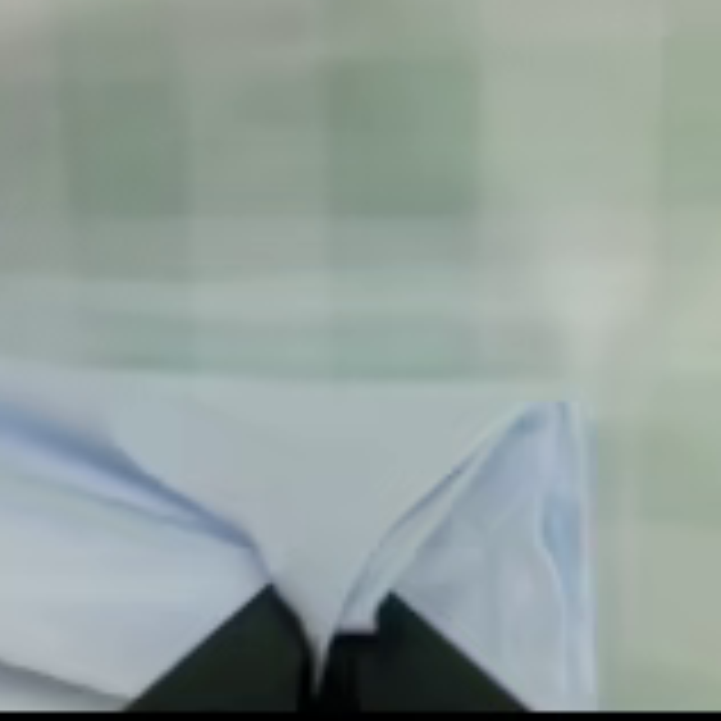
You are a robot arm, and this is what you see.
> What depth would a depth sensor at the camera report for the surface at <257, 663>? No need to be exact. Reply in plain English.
The surface at <257, 663> has a depth from the camera of 6 inches.
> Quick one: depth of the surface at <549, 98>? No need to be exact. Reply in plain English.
From the lens, the surface at <549, 98> is about 10 inches away.
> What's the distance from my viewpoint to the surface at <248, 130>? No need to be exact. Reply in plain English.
The camera sees the surface at <248, 130> at a depth of 11 inches.
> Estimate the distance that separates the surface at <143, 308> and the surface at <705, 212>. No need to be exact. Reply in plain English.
Straight-line distance, the surface at <143, 308> to the surface at <705, 212>: 6 inches.
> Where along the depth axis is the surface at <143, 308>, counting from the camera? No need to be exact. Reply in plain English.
Looking through the camera, the surface at <143, 308> is about 12 inches away.
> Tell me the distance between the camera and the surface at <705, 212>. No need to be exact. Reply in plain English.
The camera sees the surface at <705, 212> at a depth of 10 inches.
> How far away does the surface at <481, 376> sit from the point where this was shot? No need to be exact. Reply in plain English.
The camera's distance to the surface at <481, 376> comes out to 11 inches.
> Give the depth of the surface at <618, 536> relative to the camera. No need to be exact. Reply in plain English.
The camera is separated from the surface at <618, 536> by 11 inches.
